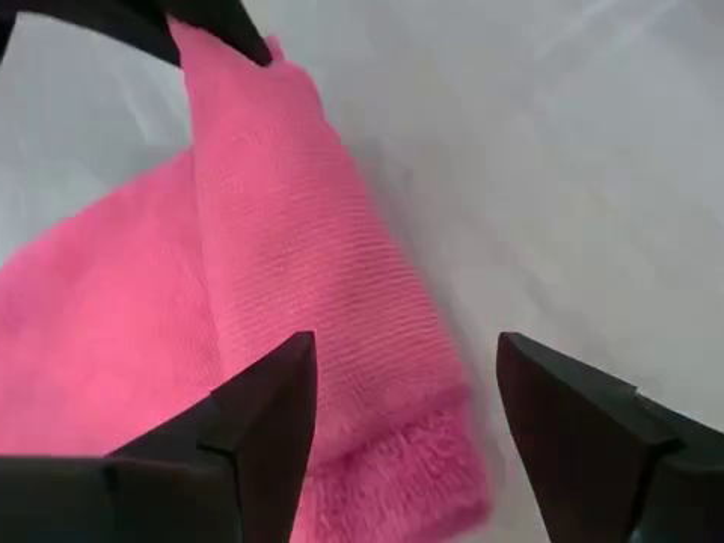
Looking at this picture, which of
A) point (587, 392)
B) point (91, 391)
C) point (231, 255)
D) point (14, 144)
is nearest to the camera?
point (587, 392)

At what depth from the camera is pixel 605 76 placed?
179 millimetres

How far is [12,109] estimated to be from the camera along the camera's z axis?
30.4cm

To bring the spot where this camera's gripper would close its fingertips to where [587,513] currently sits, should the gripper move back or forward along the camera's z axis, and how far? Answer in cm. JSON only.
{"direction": "back", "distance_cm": 3.5}

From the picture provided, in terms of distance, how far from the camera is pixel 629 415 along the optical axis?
2.62 inches

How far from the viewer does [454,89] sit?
201 millimetres

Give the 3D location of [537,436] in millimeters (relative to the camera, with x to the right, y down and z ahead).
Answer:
(34, 32, 93)

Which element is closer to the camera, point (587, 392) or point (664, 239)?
point (587, 392)

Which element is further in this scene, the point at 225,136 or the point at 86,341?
the point at 86,341

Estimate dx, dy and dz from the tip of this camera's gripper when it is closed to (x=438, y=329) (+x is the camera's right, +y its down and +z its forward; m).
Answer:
(0.011, -0.002, 0.038)

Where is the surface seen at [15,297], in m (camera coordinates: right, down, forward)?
(-0.163, 0.012, 0.230)

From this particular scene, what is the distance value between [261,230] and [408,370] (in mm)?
59

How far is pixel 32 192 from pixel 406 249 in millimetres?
223

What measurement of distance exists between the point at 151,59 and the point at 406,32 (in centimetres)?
14.8

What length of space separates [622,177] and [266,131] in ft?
0.39

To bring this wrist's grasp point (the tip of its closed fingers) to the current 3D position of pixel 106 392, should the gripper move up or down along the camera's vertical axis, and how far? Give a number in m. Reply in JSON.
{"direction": "down", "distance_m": 0.031}

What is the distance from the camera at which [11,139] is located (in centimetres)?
29.6

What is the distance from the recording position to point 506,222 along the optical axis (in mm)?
176

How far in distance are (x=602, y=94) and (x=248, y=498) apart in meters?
0.18

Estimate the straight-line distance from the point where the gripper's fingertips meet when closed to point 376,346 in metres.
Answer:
0.03

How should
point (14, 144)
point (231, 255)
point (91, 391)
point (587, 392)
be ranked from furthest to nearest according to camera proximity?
point (14, 144)
point (91, 391)
point (231, 255)
point (587, 392)

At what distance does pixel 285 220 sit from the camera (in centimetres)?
14.2

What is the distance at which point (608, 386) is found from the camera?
0.08 meters

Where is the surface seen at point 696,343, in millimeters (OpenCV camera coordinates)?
(100, 21, 143)

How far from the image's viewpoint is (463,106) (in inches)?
7.76

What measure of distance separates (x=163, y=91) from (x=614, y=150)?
22.1cm

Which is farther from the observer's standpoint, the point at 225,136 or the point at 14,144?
the point at 14,144
